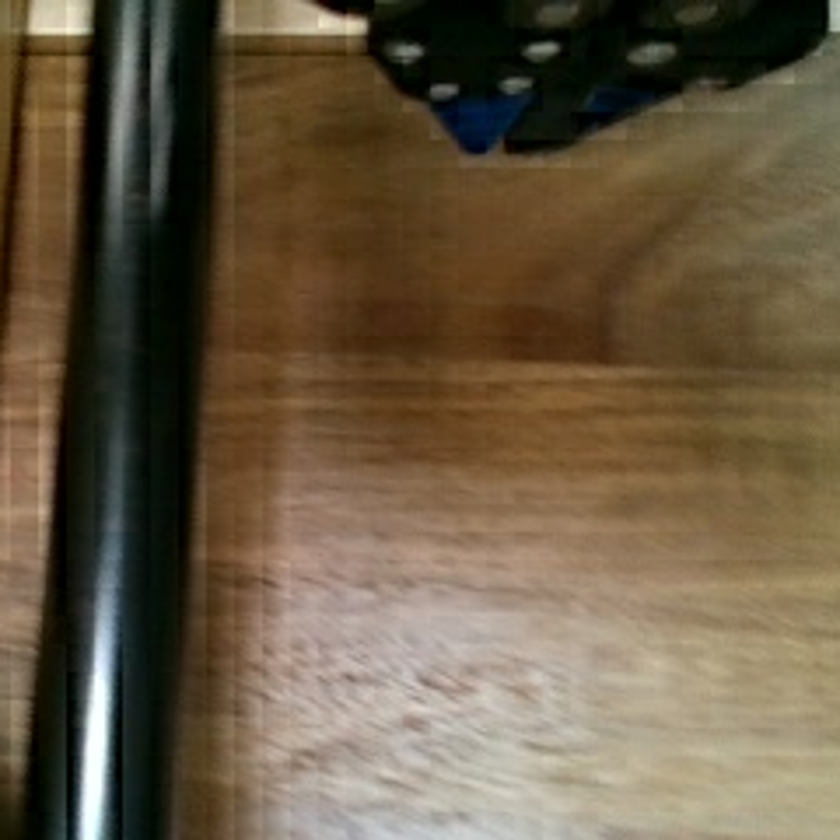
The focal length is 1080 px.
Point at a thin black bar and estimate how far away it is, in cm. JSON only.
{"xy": [99, 792], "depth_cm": 14.4}
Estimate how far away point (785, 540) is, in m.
0.21
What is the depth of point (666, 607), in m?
0.21
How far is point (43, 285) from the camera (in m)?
0.24
